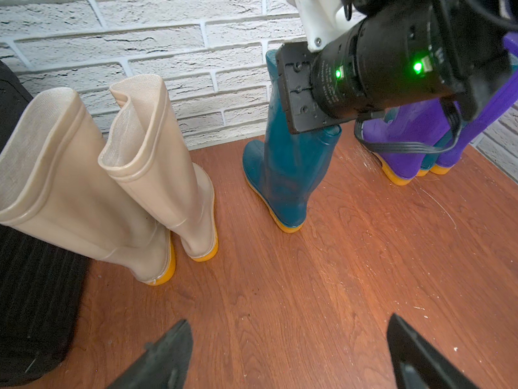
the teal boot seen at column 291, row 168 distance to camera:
318mm.
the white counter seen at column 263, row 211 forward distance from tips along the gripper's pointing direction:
Not in this picture.
